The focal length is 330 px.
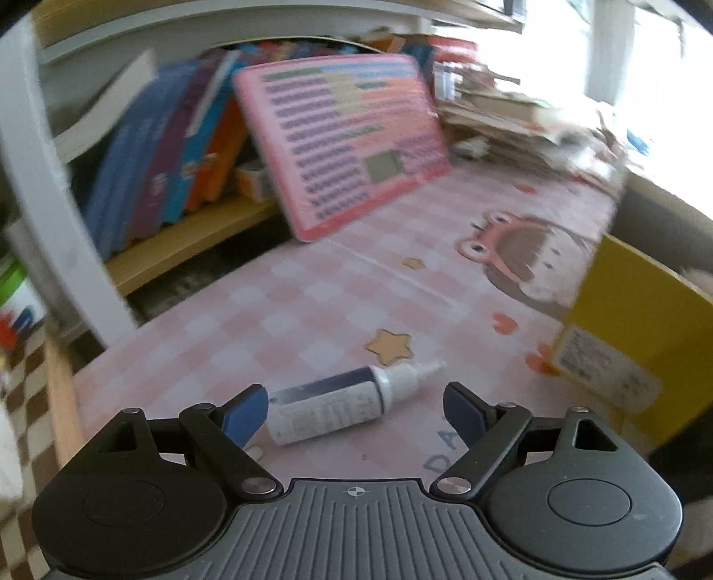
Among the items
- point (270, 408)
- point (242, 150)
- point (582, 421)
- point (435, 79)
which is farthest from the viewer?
point (435, 79)

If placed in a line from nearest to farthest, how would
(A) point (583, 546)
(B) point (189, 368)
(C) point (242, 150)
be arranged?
1. (A) point (583, 546)
2. (B) point (189, 368)
3. (C) point (242, 150)

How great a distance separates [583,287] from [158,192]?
406 mm

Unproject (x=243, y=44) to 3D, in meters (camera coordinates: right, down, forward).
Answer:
(-0.135, -0.313, 0.286)

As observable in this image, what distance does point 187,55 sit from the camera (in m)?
0.343

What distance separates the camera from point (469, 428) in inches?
4.37

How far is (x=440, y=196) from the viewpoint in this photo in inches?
17.49

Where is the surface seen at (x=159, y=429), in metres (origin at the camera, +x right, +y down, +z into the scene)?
(-0.059, 0.036, 0.081)

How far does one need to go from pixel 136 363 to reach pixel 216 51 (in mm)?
343

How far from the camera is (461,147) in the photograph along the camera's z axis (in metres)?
0.569

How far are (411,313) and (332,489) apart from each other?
0.739 feet

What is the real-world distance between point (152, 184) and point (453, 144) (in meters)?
0.514

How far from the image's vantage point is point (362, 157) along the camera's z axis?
390 mm

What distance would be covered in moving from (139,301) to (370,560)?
0.364 m

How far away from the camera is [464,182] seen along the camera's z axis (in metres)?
0.480

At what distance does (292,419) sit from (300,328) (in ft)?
0.334

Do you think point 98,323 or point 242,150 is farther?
point 242,150

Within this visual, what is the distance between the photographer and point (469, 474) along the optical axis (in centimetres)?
6.4

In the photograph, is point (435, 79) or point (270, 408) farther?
point (435, 79)

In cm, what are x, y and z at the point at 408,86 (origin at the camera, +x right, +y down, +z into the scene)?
(7.8, -34.1, 42.6)

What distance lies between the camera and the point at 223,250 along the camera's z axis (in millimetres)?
377

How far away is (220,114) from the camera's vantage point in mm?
313

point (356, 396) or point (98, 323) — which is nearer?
point (356, 396)
